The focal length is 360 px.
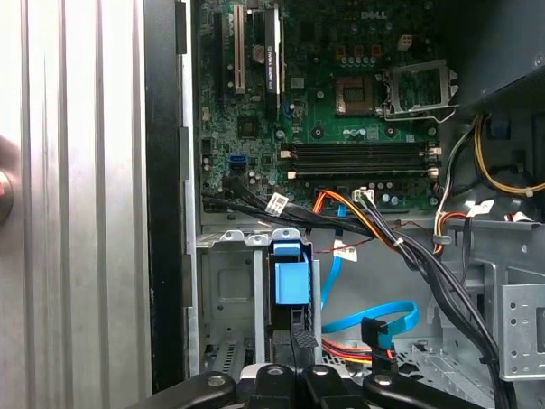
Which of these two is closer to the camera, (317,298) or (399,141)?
(317,298)

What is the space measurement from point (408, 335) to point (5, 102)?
0.50 m

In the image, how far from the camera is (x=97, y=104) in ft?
1.26

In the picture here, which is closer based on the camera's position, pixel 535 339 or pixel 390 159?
pixel 535 339

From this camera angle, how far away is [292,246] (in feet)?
0.75

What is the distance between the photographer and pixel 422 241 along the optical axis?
0.38m

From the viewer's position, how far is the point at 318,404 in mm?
96

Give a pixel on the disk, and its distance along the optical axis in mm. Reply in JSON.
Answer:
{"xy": [289, 281], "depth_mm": 226}

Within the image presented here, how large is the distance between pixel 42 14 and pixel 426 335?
21.35 inches

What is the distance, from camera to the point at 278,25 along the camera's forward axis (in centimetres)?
29.9

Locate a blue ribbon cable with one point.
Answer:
[371, 315]

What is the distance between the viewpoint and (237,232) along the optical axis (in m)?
0.22

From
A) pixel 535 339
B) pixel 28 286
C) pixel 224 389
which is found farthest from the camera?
pixel 28 286

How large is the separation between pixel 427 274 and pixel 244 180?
189 mm

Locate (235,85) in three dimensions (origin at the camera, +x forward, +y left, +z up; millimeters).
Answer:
(352, 37, 117)

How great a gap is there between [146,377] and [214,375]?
0.32m

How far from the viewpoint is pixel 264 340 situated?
0.752 ft

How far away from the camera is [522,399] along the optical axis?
250mm

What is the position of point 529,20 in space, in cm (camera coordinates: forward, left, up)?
(25.3, -18.1, 12.9)
